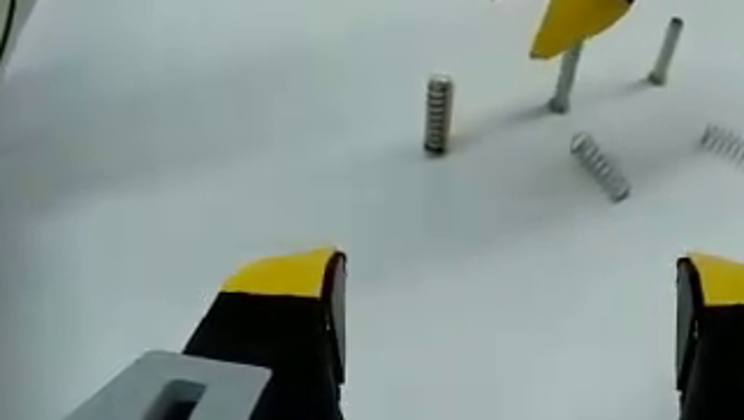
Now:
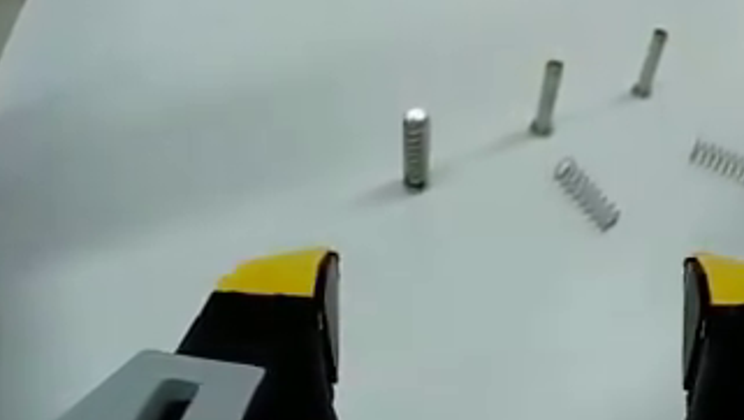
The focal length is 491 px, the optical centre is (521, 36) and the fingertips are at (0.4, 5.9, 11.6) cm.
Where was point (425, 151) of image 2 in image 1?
[447, 116]
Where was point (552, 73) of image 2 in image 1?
[571, 56]
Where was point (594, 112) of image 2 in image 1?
[610, 95]
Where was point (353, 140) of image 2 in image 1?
[375, 106]
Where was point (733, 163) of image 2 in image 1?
[743, 148]
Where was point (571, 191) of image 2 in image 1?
[585, 164]
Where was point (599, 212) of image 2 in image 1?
[611, 185]
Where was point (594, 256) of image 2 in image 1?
[605, 233]
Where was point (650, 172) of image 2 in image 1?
[662, 154]
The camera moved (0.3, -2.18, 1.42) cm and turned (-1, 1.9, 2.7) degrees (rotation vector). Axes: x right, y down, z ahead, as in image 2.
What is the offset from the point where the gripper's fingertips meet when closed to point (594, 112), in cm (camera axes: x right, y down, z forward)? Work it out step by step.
Same point in image 1: (610, 95)
Lens distortion: small
With the camera's turn undone = (610, 95) rotated by (1, -1.9, -2.7) degrees = (596, 82)
Disparity in y = 82 - 112 = -30 px
Pixels from centre = 82 - 36 = 46 px
Depth = (focal length * move down - pixels from centre * move ahead) / disparity = (491 * (-2.18) - 46 * 1.42) / (-30) = (-1070.38 - 65.32) / (-30) = -1135.7 / (-30) = 37.9 cm
Right of the camera ~ 5.8 cm
Down from the camera ~ 6.0 cm
From the fingertips = (right, down, depth) - fingertips = (5.8, 6.0, 37.9) - (0.4, 5.9, 11.6) = (5.4, 0.1, 26.3) cm
Between the fingers? no
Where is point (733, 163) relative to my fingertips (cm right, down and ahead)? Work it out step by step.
Same point in image 1: (743, 148)
Lens distortion: large, but it mostly cancels out here
With the camera's turn undone = (743, 148) rotated by (1, -1.9, -2.7) degrees = (728, 127)
Disparity in y = 127 - 163 = -36 px
Pixels from centre = 127 - 36 = 91 px
Depth = (focal length * move down - pixels from centre * move ahead) / disparity = (491 * (-2.18) - 91 * 1.42) / (-36) = (-1070.38 - 129.22) / (-36) = -1199.6 / (-36) = 33.3 cm
Right of the camera ~ 15.8 cm
Down from the camera ~ 9.4 cm
From the fingertips = (right, down, depth) - fingertips = (15.8, 9.4, 33.3) - (0.4, 5.9, 11.6) = (15.4, 3.5, 21.7) cm
Between the fingers? no
